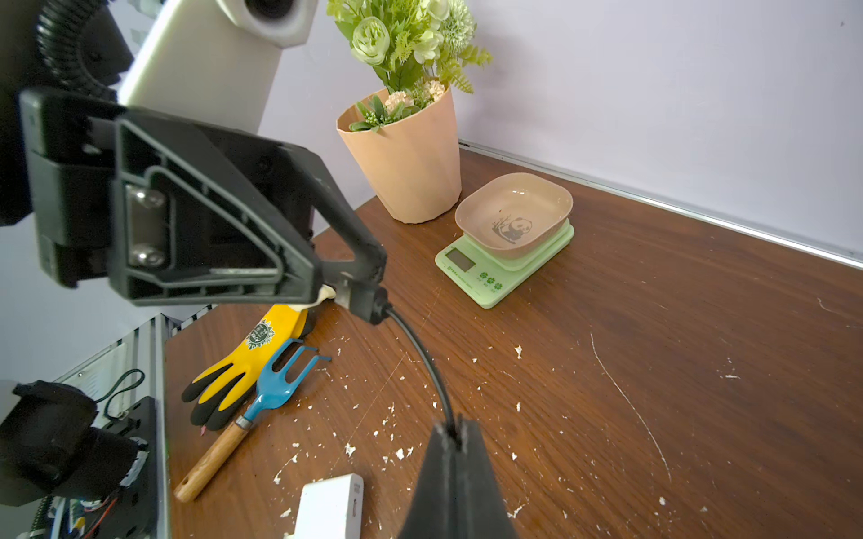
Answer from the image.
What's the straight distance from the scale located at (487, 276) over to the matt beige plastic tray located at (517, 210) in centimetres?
12
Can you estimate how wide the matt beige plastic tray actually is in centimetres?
14
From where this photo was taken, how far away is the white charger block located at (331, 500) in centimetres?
28
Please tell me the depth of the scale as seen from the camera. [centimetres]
43
